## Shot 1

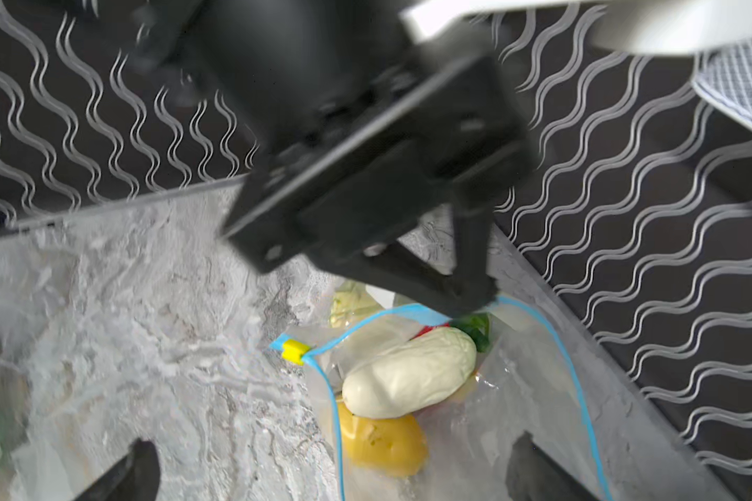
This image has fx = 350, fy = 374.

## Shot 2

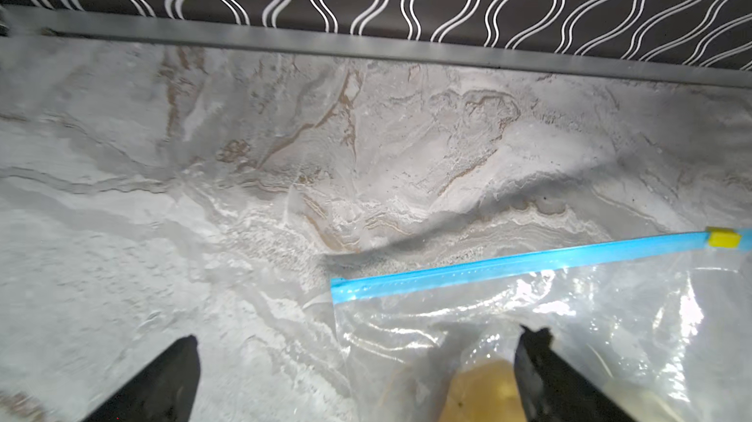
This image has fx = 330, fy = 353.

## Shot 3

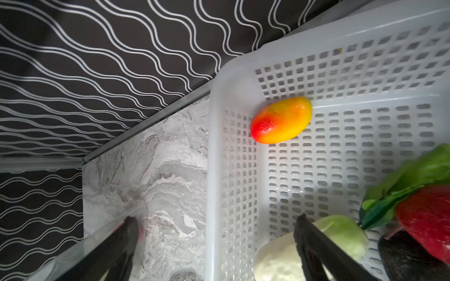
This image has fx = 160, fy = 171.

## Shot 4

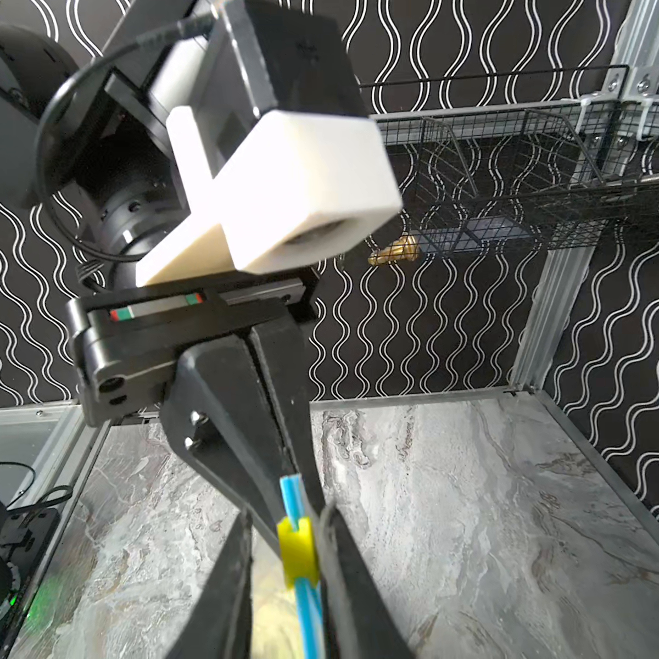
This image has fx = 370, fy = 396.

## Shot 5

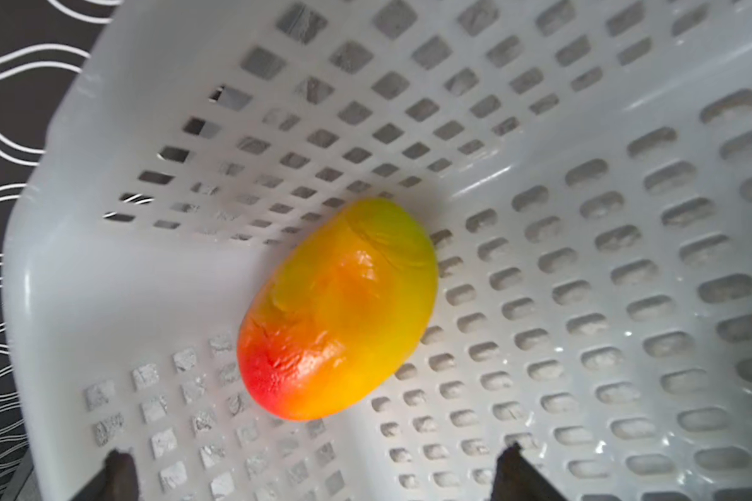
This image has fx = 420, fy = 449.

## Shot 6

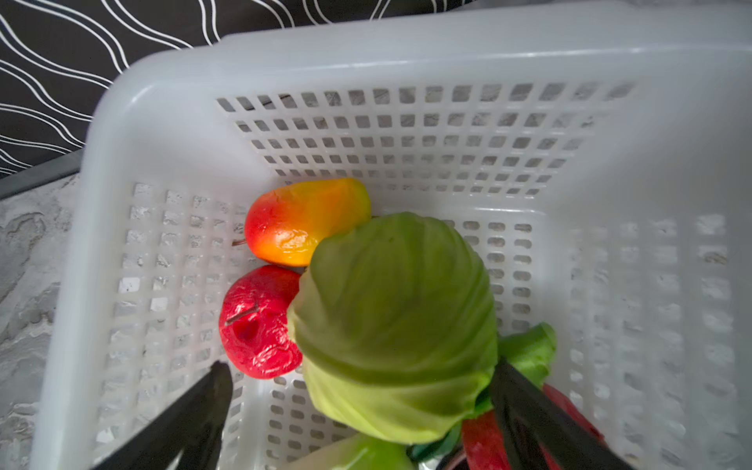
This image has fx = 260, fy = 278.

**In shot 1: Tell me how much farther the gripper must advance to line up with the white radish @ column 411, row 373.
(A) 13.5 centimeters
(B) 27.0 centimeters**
A

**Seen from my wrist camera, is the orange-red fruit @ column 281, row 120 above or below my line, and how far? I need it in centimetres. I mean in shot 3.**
Up: 1.7 centimeters.

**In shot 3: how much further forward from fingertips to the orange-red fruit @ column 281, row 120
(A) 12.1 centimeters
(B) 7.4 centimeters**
A

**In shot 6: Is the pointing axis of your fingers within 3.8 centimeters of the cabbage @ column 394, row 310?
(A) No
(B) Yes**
B

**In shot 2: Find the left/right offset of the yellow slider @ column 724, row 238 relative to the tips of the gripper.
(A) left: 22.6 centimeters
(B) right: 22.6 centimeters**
B

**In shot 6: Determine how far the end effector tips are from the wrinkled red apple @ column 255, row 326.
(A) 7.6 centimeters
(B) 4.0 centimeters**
A

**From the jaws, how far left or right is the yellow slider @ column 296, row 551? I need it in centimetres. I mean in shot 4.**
Right: 0.3 centimeters.

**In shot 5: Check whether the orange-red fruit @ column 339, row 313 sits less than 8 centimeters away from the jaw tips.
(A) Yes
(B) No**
A

